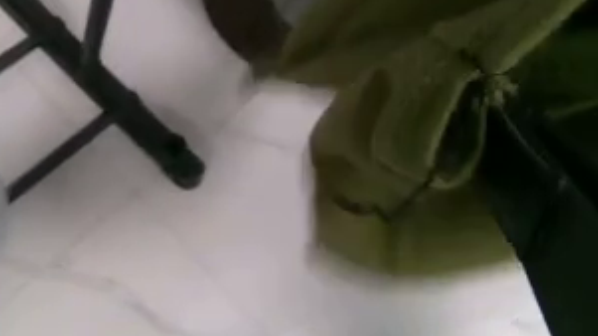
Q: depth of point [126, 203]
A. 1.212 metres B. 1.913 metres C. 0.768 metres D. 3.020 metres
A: C
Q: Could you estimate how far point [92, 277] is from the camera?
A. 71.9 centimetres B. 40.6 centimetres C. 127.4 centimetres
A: A
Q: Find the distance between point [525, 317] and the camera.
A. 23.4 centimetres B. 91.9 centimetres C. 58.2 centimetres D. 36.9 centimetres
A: B
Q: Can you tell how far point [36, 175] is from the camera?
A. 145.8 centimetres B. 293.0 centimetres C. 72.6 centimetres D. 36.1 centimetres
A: C
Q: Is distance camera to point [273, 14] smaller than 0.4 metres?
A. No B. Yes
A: A
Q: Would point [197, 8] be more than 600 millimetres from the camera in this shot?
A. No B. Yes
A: B
